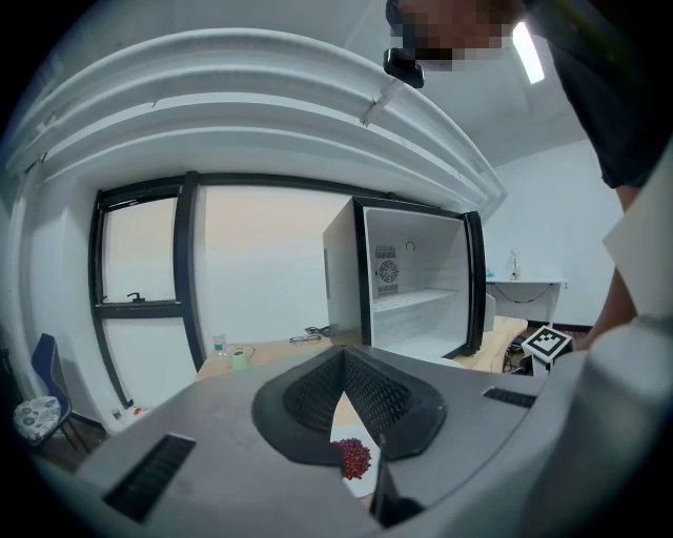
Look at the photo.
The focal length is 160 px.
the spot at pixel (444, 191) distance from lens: 58 inches
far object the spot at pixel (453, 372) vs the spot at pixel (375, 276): the spot at pixel (375, 276)
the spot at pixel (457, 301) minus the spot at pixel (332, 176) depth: -26 inches
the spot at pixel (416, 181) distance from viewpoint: 50 inches
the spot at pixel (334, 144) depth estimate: 36 inches
